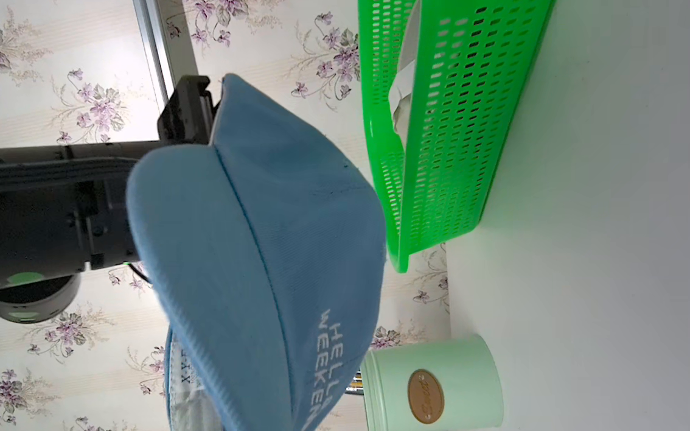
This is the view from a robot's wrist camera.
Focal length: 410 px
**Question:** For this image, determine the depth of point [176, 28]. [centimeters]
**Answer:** 60.4

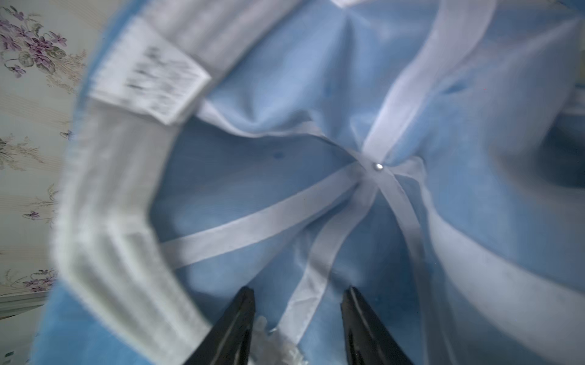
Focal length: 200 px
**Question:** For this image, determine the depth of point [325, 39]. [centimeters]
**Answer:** 6.7

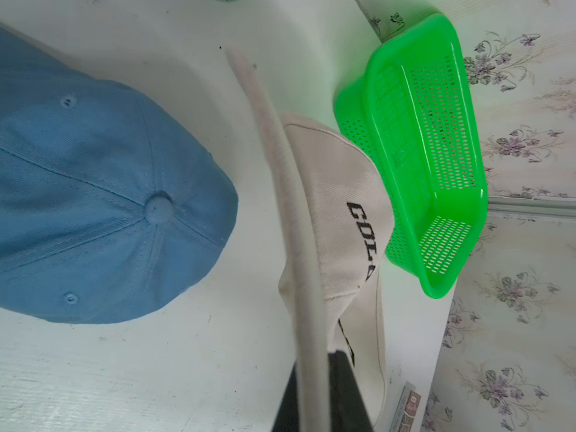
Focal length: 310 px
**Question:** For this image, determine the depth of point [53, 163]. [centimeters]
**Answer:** 18.0

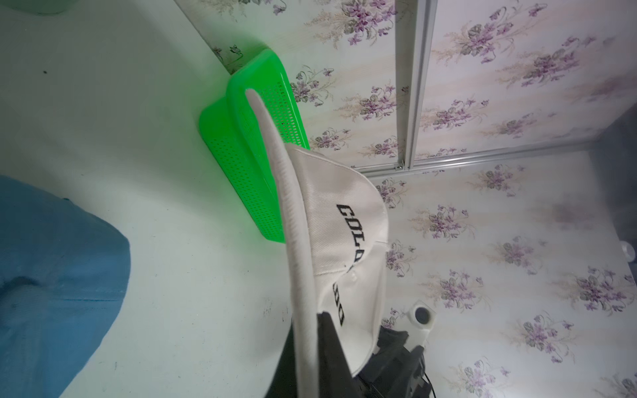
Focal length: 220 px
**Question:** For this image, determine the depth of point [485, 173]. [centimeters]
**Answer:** 81.0

